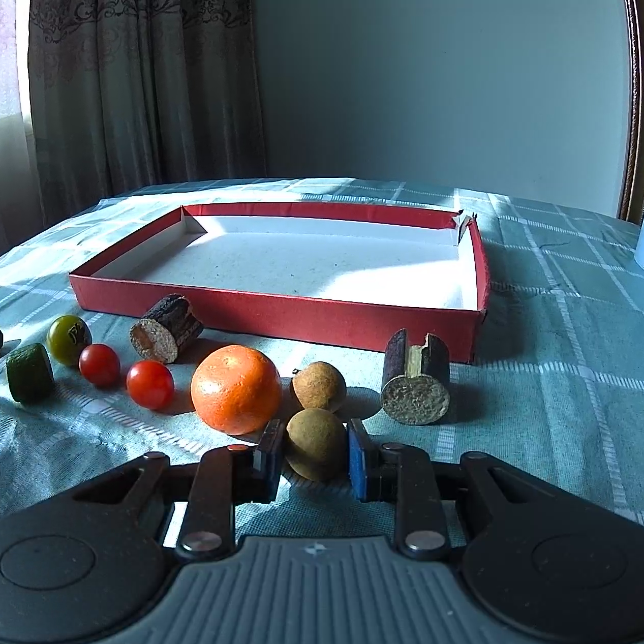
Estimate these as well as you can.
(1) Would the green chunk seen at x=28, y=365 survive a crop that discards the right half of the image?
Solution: yes
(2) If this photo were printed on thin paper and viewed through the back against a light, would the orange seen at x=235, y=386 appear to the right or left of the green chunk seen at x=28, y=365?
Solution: left
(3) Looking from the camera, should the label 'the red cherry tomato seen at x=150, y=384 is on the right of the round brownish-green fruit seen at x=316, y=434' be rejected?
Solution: yes
